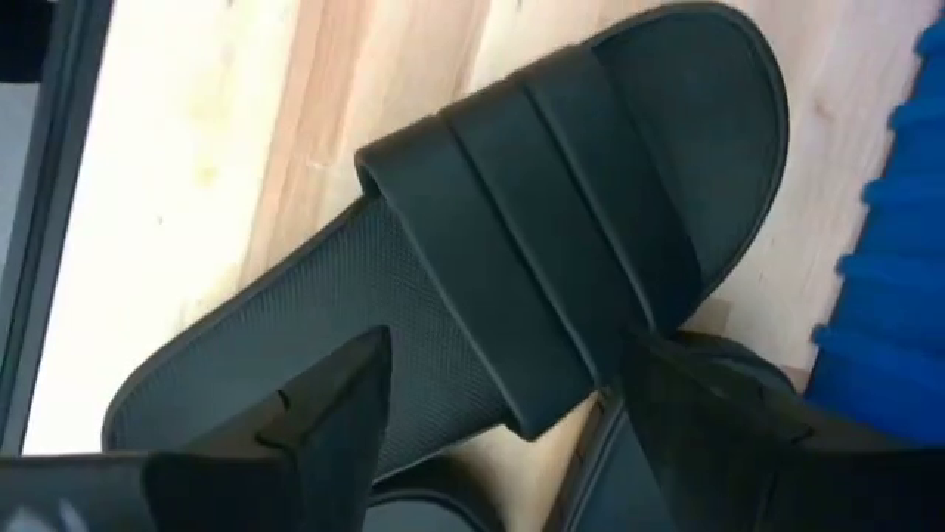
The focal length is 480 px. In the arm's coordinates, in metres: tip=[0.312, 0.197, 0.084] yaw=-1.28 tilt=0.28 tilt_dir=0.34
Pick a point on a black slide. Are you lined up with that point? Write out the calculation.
Black slide: pixel (502, 296)
Spot straight below the gripper: (509, 320)
Gap right in the image ~ -0.002 m
Gap up in the image ~ 0.007 m
Image right, in the arm's axes = (cos(yaw), sin(yaw)) = (cos(-1.28), sin(-1.28)) = (0.287, -0.958)
Image up, in the arm's axes = (-sin(yaw), cos(yaw)) = (0.958, 0.287)
Move = gap right * image right + gap up * image up = -0.002 * (0.287, -0.958) + 0.007 * (0.958, 0.287) = (0.006, 0.004) m
New position = tip + move = (0.312, 0.197) + (0.006, 0.004) = (0.318, 0.201) m
Length of the move = sqrt(0.006**2 + 0.004**2) = 0.007 m
Lined up (within 0.02 m)? 0.007 < 0.02, so yes
